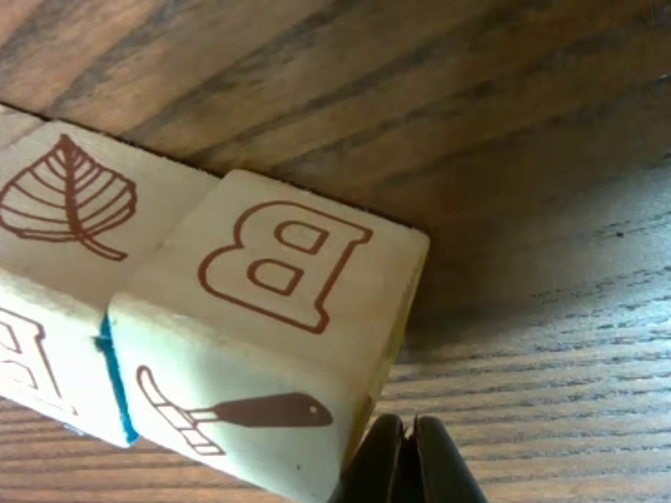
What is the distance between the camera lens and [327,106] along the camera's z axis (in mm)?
78

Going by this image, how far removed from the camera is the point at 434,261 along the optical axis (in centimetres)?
8.8

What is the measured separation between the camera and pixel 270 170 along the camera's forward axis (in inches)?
3.48

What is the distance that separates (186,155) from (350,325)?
1.57 inches

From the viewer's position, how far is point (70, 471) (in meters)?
0.200

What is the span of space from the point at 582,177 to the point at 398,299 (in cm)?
2.8

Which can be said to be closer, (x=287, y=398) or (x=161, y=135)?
(x=287, y=398)

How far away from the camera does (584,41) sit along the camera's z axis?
6.0 centimetres

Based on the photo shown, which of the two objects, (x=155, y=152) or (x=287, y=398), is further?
(x=155, y=152)

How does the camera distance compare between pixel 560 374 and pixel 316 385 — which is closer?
pixel 316 385

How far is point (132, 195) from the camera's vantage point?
86 millimetres

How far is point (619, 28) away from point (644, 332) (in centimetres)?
4.6

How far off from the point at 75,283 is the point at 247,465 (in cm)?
3.1

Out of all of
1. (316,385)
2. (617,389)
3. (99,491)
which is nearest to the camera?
(316,385)

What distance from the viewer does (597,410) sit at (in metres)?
0.097

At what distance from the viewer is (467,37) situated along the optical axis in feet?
0.212

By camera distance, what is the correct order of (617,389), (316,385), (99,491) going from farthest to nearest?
1. (99,491)
2. (617,389)
3. (316,385)

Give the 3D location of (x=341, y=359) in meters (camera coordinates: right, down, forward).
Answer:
(0.001, 0.012, 0.068)

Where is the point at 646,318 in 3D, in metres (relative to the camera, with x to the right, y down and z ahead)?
(0.045, 0.010, 0.080)

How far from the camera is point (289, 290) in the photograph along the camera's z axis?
74 millimetres

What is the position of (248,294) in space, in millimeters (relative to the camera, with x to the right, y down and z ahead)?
(-10, 5, 72)

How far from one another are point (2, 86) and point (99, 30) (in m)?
0.024

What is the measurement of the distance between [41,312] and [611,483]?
10.0 cm
